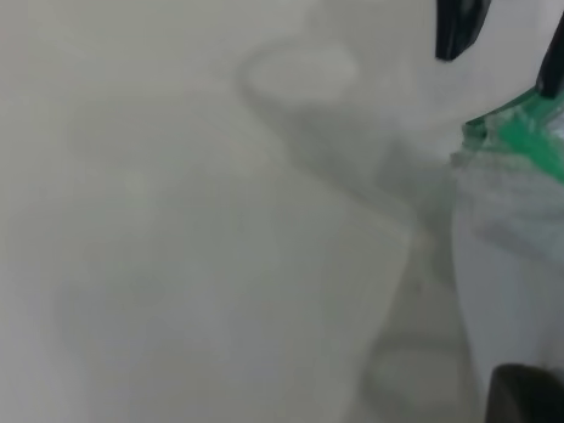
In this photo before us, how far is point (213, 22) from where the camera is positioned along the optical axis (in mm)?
378

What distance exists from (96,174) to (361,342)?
0.469 ft

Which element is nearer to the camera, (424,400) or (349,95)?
(424,400)

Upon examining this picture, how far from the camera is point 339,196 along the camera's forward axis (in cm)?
32.9

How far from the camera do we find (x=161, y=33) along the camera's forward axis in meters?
0.377

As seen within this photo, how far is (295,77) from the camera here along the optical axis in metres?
0.360

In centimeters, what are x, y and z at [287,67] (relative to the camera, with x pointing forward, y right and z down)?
(36.3, 0.3, -6.9)

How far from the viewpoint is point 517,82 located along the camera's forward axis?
0.350 meters

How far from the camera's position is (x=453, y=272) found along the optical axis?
308mm

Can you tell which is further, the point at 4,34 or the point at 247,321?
the point at 4,34

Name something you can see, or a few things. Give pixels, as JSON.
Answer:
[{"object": "bag", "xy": [503, 133]}]

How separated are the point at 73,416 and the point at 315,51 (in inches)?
7.92

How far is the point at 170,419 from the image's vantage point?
0.287 metres

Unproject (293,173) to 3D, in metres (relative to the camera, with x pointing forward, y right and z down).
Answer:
(0.336, 0.005, -0.017)

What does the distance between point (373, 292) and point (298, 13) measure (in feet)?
0.499

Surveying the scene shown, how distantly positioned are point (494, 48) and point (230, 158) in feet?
0.444

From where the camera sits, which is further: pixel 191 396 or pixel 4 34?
pixel 4 34

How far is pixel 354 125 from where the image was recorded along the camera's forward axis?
34.5cm
